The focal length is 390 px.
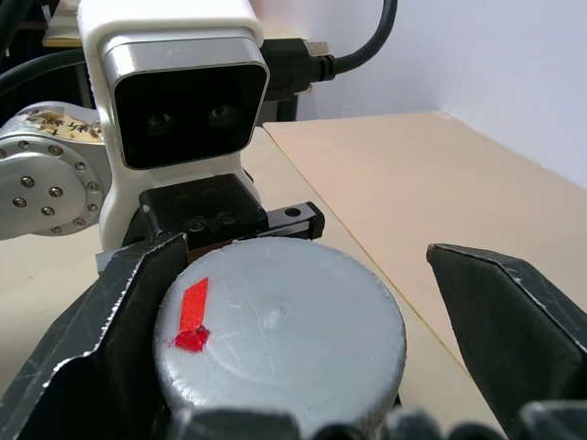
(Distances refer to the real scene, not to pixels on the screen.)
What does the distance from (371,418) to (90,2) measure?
11.1cm

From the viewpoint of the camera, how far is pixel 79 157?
0.166 metres

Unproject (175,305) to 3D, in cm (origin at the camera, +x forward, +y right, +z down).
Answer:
(7.2, -2.2, 1.6)

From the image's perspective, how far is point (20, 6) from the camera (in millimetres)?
103

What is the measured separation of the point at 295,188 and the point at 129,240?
1.254ft

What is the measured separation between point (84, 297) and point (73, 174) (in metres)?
0.122

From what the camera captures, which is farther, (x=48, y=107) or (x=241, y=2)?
(x=48, y=107)

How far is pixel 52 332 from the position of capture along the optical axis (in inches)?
2.37

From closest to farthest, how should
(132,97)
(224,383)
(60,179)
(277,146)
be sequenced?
(224,383) → (132,97) → (60,179) → (277,146)

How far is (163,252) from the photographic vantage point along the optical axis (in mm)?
81

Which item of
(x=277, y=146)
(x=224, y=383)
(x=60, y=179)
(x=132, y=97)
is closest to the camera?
(x=224, y=383)

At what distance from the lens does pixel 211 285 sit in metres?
0.075

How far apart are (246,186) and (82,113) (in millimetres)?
97

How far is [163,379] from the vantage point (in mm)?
63

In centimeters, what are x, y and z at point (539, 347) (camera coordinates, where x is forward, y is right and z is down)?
(6.5, 4.0, 2.1)

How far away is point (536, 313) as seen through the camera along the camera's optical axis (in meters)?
0.065

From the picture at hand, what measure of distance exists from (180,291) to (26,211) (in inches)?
5.53

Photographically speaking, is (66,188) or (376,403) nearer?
(376,403)

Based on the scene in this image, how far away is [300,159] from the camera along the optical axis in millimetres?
580

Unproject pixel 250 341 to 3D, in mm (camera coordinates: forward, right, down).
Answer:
(69, -8, 22)

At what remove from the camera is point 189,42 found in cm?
9.9

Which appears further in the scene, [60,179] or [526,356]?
[60,179]
